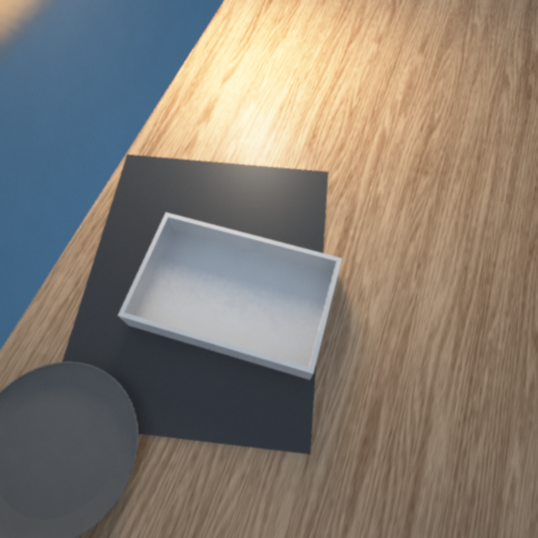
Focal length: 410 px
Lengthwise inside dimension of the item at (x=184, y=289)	268 mm
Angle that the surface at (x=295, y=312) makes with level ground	0°
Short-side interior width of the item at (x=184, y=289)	162 mm
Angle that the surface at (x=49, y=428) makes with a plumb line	90°
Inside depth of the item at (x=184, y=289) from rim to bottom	42 mm
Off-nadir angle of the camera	24°
